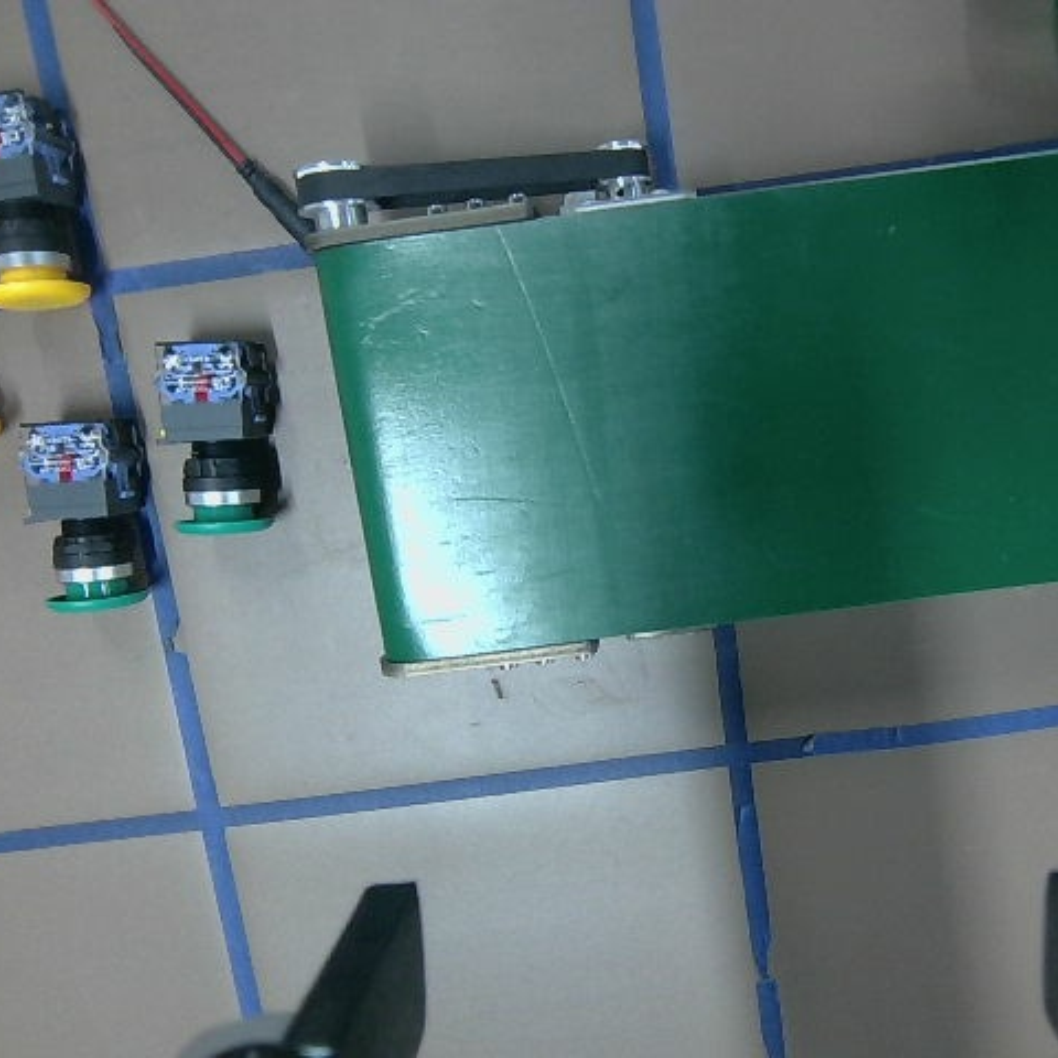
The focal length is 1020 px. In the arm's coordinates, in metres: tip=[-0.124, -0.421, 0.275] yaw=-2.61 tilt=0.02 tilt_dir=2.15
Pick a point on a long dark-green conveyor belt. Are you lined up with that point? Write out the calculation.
Long dark-green conveyor belt: pixel (860, 375)
Where the gripper would land: (683, 612)
Error right in the picture: about 0.063 m
Error up in the picture: about 0.084 m
Picture right, in the arm's axes = (cos(yaw), sin(yaw)) = (cos(-2.61), sin(-2.61)) = (-0.862, -0.507)
Picture up, in the arm's axes = (-sin(yaw), cos(yaw)) = (0.507, -0.862)
Move = error right * picture right + error up * picture up = 0.063 * (-0.862, -0.507) + 0.084 * (0.507, -0.862) = (-0.012, -0.104) m
New position = tip + move = (-0.124, -0.421) + (-0.012, -0.104) = (-0.136, -0.525) m
Length of the move = sqrt((-0.012)^2 + (-0.104)^2) = 0.105 m
Lined up (within 0.02 m)? 0.105 >= 0.02, so no
